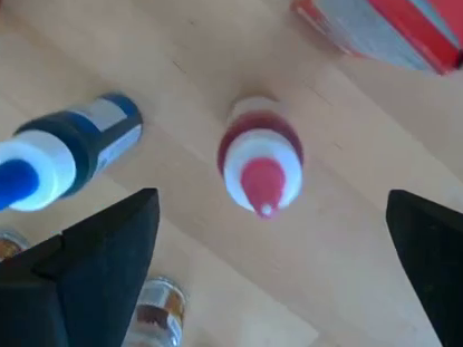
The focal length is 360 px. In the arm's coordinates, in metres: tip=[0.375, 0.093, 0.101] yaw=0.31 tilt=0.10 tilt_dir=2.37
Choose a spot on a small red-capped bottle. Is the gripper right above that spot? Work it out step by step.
Small red-capped bottle: pixel (261, 169)
Where the gripper would land: (276, 193)
Error right in the picture ≈ -0.005 m
Error up in the picture ≈ 0.007 m
Picture right, in the arm's axes = (cos(yaw), sin(yaw)) = (cos(0.31), sin(0.31)) = (0.952, 0.305)
Picture up, in the arm's axes = (-sin(yaw), cos(yaw)) = (-0.305, 0.952)
Move = error right * picture right + error up * picture up = -0.005 * (0.952, 0.305) + 0.007 * (-0.305, 0.952) = (-0.007, 0.005) m
Goal = tip + move = (0.375, 0.093) + (-0.007, 0.005) = (0.368, 0.098) m
Distance to move = sqrt((-0.007)^2 + 0.005^2) = 0.009 m
Lined up (within 0.02 m)? 0.009 < 0.02, so yes
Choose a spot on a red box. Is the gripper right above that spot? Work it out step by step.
Red box: pixel (434, 1)
Where the gripper would land: (276, 193)
Error right in the picture ≈ 0.034 m
Error up in the picture ≈ 0.056 m
Picture right, in the arm's axes = (cos(yaw), sin(yaw)) = (cos(0.31), sin(0.31)) = (0.952, 0.305)
Picture up, in the arm's axes = (-sin(yaw), cos(yaw)) = (-0.305, 0.952)
Move = error right * picture right + error up * picture up = 0.034 * (0.952, 0.305) + 0.056 * (-0.305, 0.952) = (0.015, 0.064) m
Goal = tip + move = (0.375, 0.093) + (0.015, 0.064) = (0.390, 0.157) m
Distance to move = sqrt(0.015^2 + 0.064^2) = 0.066 m
Lined up (within 0.02 m)? 0.066 >= 0.02, so no
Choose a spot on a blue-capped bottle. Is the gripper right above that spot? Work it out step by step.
Blue-capped bottle: pixel (55, 163)
Where the gripper would land: (276, 193)
Error right in the picture ≈ -0.078 m
Error up in the picture ≈ 0.005 m
Picture right, in the arm's axes = (cos(yaw), sin(yaw)) = (cos(0.31), sin(0.31)) = (0.952, 0.305)
Picture up, in the arm's axes = (-sin(yaw), cos(yaw)) = (-0.305, 0.952)
Move = error right * picture right + error up * picture up = -0.078 * (0.952, 0.305) + 0.005 * (-0.305, 0.952) = (-0.076, -0.019) m
Goal = tip + move = (0.375, 0.093) + (-0.076, -0.019) = (0.299, 0.074) m
Distance to move = sqrt((-0.076)^2 + (-0.019)^2) = 0.078 m
Lined up (within 0.02 m)? 0.078 >= 0.02, so no
